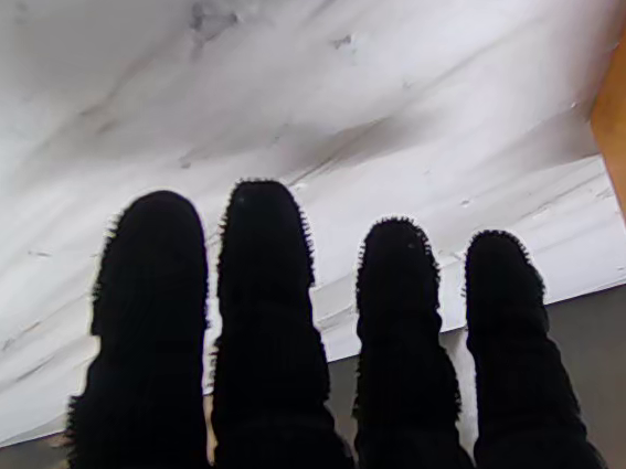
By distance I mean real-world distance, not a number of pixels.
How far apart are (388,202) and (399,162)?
0.100 feet

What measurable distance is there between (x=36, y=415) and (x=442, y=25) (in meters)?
0.448

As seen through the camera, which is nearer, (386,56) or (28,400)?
(386,56)

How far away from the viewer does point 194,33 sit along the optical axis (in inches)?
5.52

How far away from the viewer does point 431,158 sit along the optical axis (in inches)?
8.35

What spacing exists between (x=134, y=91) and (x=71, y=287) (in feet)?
0.450

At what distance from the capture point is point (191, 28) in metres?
0.139

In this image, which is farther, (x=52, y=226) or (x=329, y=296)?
(x=329, y=296)

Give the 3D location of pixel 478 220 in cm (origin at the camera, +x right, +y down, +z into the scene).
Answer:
(7.8, -0.7, 27.5)

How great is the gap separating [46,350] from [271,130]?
222 mm

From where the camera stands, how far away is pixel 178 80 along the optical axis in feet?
0.509

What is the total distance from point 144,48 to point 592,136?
163 mm

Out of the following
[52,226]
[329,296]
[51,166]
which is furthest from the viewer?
[329,296]

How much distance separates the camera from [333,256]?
28.5cm

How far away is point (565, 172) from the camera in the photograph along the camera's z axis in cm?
24.3

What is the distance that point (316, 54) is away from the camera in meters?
0.153

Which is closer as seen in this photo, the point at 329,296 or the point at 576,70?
the point at 576,70

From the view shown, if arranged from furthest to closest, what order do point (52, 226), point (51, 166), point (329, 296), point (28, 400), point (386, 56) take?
point (28, 400) → point (329, 296) → point (52, 226) → point (51, 166) → point (386, 56)

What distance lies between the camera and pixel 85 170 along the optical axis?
0.187 meters

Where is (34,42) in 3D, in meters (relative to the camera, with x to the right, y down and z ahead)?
(-0.059, -0.042, 0.137)

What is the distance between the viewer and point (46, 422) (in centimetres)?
50.8

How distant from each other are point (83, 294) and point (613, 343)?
38.9cm

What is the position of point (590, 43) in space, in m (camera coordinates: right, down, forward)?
(0.080, -0.055, 0.162)
